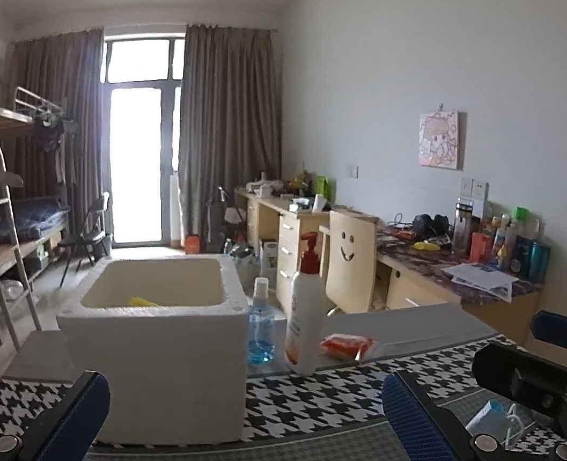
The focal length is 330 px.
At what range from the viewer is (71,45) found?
2843 millimetres

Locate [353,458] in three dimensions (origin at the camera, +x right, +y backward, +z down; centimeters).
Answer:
(8.2, -28.4, 23.6)

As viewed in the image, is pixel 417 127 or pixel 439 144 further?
pixel 417 127

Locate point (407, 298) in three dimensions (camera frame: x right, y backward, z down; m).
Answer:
(0.421, -1.037, 0.215)

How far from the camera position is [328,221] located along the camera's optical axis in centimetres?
199.6

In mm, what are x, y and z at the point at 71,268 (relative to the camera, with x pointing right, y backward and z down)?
(-2117, -2806, 327)

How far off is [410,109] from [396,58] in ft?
1.246

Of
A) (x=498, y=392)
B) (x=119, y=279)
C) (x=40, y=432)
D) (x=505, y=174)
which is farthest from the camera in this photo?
(x=505, y=174)

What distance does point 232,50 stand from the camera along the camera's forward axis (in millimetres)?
3529

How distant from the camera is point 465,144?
1.401m

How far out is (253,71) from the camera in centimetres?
366.1

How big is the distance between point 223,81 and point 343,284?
3076mm

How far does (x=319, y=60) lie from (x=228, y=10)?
1595 mm

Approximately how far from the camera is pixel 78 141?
3058 mm

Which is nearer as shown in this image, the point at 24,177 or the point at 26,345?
the point at 26,345

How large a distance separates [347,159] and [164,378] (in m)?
2.415

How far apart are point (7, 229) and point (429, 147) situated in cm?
325.7

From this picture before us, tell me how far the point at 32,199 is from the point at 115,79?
1.711m

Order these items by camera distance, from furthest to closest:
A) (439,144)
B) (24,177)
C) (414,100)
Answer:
(24,177), (414,100), (439,144)

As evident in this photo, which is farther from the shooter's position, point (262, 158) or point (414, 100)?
point (262, 158)

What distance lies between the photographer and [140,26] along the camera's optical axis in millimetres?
3124

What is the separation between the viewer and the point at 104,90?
126.98 inches

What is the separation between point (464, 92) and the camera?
4.465 ft
